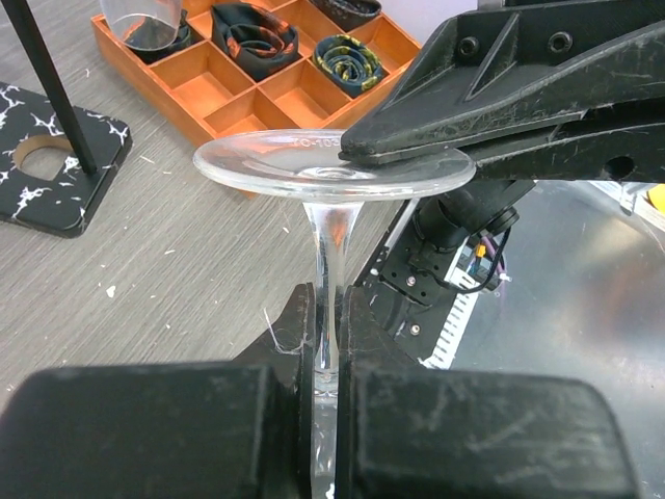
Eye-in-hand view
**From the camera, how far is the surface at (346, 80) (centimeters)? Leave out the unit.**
50

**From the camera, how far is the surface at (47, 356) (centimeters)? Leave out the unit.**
34

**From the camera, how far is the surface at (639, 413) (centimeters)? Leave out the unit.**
48

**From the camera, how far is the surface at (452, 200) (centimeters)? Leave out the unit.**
39

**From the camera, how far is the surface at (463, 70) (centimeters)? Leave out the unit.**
14

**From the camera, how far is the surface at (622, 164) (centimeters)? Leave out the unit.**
12

